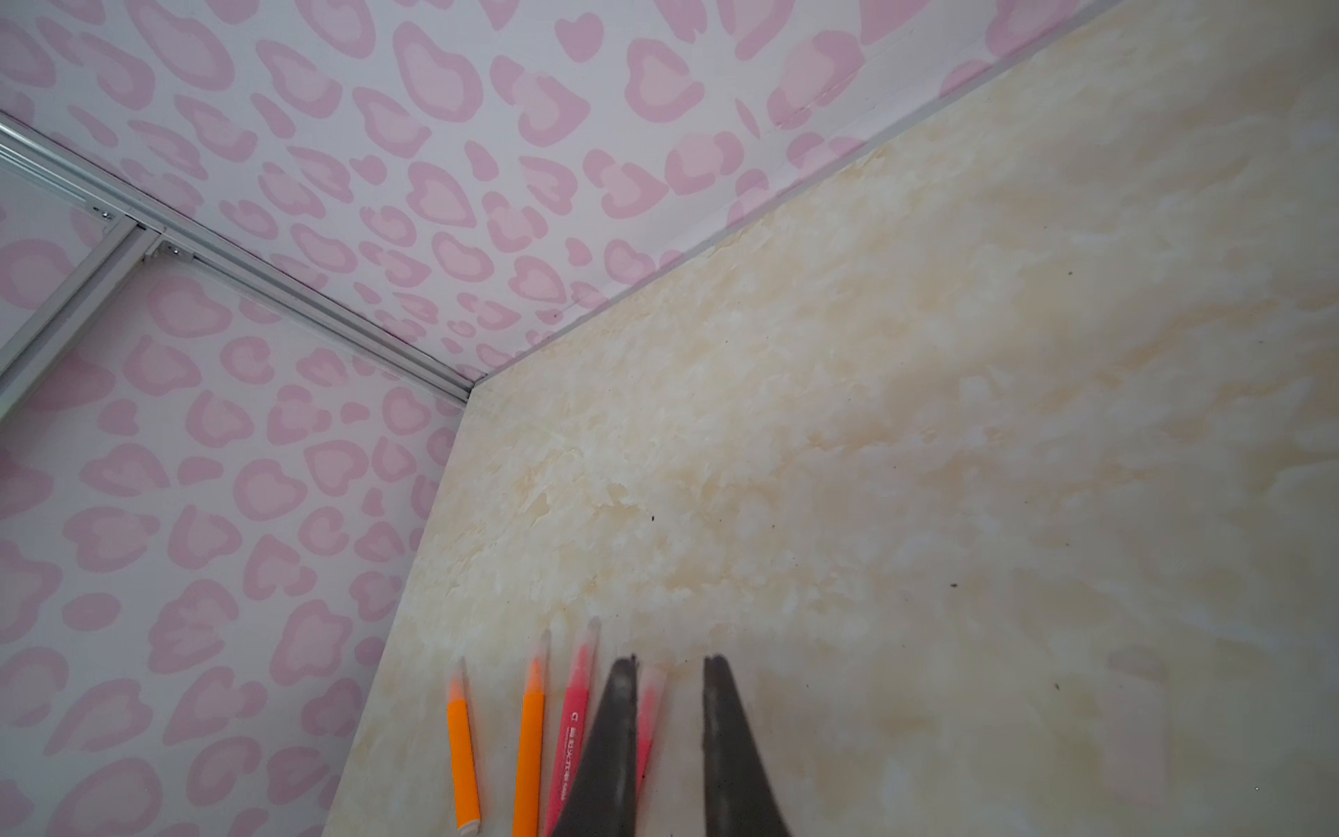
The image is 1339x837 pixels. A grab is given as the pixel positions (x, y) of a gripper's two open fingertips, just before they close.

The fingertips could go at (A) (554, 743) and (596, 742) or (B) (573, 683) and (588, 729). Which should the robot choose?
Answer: A

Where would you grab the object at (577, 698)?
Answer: [[558, 703], [605, 703]]

